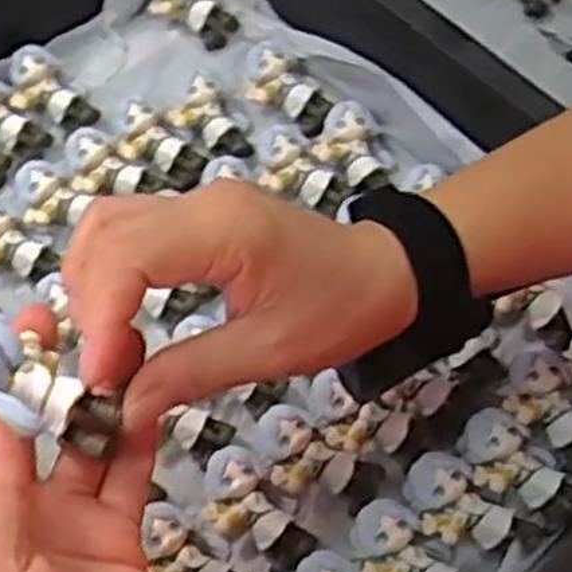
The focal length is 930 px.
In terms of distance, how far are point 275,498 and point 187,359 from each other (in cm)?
15.5

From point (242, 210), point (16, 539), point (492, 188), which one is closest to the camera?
point (16, 539)

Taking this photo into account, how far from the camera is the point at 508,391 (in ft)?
1.487

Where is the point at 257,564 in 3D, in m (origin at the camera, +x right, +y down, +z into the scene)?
(-0.013, 0.129, 0.417)

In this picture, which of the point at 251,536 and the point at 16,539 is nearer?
the point at 16,539

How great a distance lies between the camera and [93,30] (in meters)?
0.576

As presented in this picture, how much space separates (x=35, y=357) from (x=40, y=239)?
0.706 feet

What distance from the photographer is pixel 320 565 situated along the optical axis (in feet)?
1.304

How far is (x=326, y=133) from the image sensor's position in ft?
1.719

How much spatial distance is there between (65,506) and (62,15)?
40.8 cm

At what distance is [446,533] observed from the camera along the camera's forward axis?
0.411 meters

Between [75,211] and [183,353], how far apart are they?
232 mm

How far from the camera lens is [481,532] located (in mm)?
414

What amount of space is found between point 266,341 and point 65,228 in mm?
244

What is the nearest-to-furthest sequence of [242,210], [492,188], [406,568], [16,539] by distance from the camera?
[16,539] → [242,210] → [492,188] → [406,568]

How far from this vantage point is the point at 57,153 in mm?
543

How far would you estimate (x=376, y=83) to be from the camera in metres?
0.518

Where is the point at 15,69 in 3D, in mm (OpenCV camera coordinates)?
(-159, -125, 547)

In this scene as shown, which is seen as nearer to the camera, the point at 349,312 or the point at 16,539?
the point at 16,539

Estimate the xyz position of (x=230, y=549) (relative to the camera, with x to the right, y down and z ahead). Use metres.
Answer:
(-0.026, 0.123, 0.421)

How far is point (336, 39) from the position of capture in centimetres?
51.8

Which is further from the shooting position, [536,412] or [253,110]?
[253,110]
